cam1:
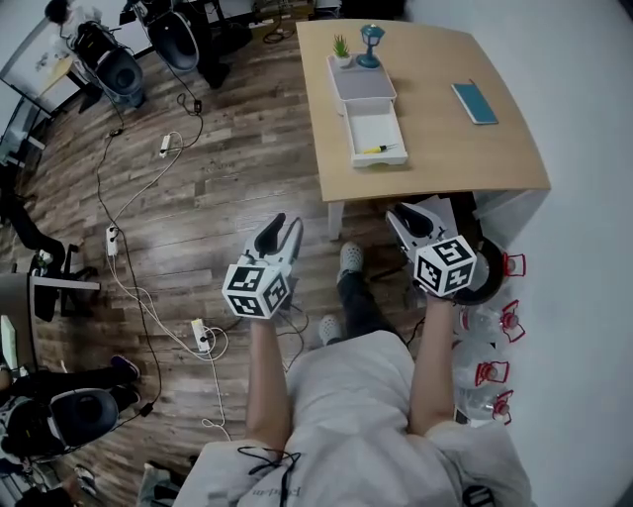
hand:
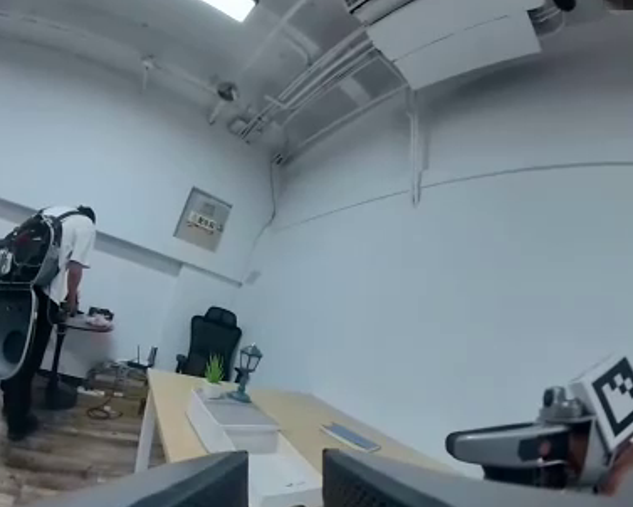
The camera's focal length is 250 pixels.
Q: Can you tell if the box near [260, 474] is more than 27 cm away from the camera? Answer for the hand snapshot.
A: yes
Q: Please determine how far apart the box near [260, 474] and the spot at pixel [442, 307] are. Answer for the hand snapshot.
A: I'd say 108 cm.
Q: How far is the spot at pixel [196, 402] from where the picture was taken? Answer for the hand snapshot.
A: Estimated at 57 cm.
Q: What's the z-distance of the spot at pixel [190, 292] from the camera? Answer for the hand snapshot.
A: Maybe 235 cm.
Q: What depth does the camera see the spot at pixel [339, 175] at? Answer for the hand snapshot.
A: I'd say 229 cm.
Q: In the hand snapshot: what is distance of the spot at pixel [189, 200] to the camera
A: The camera is 244 cm from the spot at pixel [189, 200].
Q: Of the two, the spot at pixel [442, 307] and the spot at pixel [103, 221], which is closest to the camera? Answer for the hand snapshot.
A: The spot at pixel [442, 307], by the look of it.
